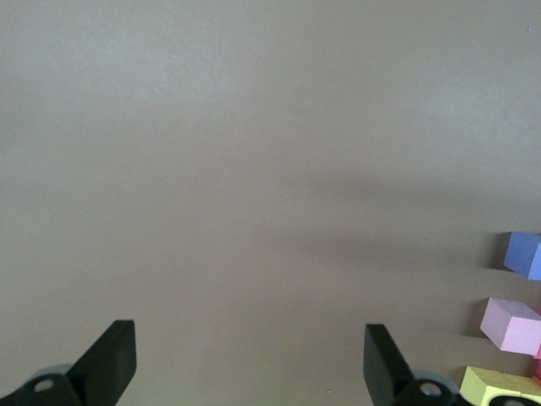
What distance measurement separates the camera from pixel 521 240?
1.972 ft

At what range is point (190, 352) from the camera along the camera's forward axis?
0.67m

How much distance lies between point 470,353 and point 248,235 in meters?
0.44

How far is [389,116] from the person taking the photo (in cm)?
58.2

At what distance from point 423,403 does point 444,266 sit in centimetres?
59.1

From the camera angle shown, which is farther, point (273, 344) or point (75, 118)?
point (273, 344)

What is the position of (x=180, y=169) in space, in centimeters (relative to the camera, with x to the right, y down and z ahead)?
(-13.8, -5.2, 59.9)

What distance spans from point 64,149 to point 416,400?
616 millimetres

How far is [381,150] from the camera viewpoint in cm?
59.3

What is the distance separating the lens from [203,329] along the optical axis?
2.160 ft

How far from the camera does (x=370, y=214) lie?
61.5 cm

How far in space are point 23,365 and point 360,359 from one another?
0.58 metres

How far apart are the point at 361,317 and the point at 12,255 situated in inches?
22.78

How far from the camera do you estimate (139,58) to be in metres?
0.56

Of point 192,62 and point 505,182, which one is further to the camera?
point 505,182

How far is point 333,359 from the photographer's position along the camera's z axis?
0.67 meters

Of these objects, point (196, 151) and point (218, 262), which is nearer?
point (196, 151)

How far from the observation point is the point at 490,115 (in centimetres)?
58.3

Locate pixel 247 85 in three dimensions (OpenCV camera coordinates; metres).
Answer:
(-0.033, -0.173, 0.572)

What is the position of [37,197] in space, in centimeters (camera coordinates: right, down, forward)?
(-36.3, -0.9, 60.8)

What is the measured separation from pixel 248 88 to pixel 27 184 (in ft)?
1.22
